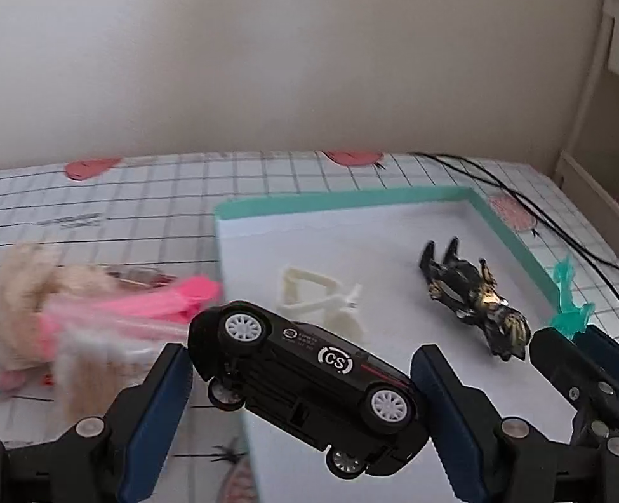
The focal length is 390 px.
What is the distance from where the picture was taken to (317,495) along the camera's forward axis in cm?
16.3

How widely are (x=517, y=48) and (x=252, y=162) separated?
1.230 feet

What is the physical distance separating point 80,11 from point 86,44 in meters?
0.041

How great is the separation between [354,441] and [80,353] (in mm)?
117

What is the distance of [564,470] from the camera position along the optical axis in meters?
0.061

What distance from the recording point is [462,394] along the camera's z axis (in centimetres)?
8.6

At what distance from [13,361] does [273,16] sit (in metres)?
0.395

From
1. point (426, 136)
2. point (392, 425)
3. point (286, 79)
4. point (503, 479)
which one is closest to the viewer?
point (503, 479)

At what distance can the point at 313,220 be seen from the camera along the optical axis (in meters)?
0.309

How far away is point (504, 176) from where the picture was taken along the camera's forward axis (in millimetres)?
425

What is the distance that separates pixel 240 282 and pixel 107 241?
123 mm

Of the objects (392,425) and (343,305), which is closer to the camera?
(392,425)

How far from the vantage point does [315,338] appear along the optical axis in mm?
103

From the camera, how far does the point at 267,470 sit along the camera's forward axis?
170mm

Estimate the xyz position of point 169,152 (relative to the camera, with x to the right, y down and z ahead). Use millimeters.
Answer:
(-174, -123, 452)

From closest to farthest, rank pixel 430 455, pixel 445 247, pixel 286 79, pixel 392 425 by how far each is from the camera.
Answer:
pixel 392 425 < pixel 430 455 < pixel 445 247 < pixel 286 79

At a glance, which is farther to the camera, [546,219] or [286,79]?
[286,79]

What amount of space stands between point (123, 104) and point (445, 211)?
0.375 metres

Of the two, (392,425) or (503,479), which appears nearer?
(503,479)

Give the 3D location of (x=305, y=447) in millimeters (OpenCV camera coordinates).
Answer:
(-1, 100, 182)

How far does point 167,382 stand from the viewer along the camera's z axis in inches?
3.66

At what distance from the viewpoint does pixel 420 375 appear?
0.103m

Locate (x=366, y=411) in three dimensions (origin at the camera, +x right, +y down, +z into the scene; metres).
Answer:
(0.014, 0.040, 0.090)
